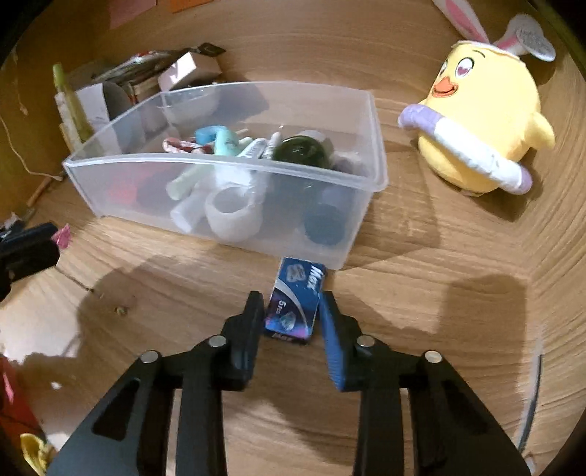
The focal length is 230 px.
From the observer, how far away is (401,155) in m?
0.233

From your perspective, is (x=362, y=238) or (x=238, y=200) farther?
(x=362, y=238)

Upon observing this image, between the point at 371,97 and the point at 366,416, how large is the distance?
0.216 meters

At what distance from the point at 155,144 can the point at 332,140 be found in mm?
215

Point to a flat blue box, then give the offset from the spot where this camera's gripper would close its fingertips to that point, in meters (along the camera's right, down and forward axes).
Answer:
[296, 292], offset (0.003, -0.009, -0.006)

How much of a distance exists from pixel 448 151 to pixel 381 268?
11.6 cm

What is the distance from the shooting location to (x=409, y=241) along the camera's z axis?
15.5 cm

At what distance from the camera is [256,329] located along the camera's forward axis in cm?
9.3

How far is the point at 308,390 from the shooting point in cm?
9.8

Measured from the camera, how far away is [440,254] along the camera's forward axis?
14.6 centimetres

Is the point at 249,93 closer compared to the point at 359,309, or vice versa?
the point at 359,309

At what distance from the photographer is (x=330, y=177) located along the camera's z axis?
3.28 inches

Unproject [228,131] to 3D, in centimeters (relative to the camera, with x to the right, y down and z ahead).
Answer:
(-5.5, -10.3, 18.6)

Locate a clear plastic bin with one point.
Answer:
(219, 162)

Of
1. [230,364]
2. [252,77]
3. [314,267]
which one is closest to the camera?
[230,364]

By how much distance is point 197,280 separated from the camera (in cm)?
13.9

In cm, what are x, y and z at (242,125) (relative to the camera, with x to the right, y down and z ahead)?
(-5.4, -13.6, 23.3)

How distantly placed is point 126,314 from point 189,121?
238 mm

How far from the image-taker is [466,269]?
0.137 metres
